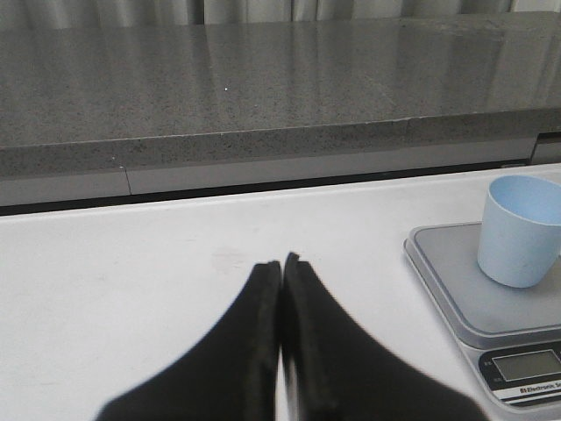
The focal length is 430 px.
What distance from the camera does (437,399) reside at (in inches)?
2.37

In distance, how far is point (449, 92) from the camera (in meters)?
0.653

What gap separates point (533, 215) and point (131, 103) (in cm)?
52.1

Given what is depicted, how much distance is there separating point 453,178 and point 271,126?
0.921ft

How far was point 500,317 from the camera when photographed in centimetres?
37.1

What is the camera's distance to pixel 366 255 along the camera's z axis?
0.490 meters

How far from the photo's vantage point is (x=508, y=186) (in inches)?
15.59

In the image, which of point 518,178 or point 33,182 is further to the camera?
point 33,182

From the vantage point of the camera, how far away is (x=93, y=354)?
383 millimetres

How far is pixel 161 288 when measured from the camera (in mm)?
449

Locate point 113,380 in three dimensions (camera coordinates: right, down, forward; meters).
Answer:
(-0.140, 0.158, 0.362)

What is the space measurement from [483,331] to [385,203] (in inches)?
9.39

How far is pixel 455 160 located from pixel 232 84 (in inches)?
14.26

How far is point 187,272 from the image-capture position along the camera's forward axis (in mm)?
469

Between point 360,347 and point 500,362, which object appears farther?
point 500,362

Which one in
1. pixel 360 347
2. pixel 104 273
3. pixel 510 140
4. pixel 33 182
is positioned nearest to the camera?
pixel 360 347

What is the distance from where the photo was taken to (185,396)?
61mm

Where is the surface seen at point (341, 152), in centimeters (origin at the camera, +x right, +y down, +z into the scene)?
(8.2, -5.3, 58.6)

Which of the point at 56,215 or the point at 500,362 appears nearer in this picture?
the point at 500,362

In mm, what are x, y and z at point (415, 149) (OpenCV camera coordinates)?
(192, -60, 619)

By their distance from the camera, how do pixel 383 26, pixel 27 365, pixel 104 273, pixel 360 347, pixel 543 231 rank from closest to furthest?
pixel 360 347, pixel 543 231, pixel 27 365, pixel 104 273, pixel 383 26

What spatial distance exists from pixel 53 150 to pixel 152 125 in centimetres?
11.8

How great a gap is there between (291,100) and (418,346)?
38.2 centimetres
